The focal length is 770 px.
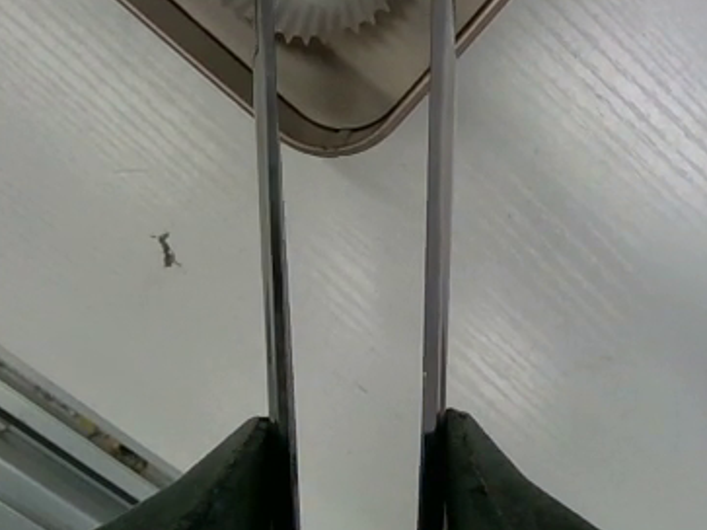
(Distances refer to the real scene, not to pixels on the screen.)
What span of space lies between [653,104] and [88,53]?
18.0 centimetres

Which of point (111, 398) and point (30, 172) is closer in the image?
point (30, 172)

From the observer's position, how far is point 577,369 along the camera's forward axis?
0.900 ft

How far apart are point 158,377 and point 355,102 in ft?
0.402

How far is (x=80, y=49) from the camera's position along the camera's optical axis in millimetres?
251

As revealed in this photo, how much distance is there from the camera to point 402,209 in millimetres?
261

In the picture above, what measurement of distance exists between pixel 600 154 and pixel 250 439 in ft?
0.567

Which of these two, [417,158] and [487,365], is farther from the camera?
[487,365]

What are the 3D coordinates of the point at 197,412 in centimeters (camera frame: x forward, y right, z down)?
(28.8, -5.8, 5.5)

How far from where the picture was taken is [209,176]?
0.857ft

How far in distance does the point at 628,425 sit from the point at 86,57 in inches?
8.92

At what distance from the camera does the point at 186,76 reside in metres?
0.252

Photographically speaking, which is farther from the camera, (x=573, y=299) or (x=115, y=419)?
(x=115, y=419)

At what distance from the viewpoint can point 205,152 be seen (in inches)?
10.20

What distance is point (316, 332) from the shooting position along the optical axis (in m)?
0.276

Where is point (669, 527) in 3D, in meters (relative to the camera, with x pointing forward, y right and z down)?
(0.292, 0.125, 0.104)

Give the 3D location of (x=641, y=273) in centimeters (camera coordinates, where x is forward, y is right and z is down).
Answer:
(26.3, 10.0, 0.3)

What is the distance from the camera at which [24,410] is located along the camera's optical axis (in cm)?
29.1

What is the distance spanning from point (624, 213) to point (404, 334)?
3.38 inches

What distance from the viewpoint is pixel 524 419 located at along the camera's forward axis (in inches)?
11.09
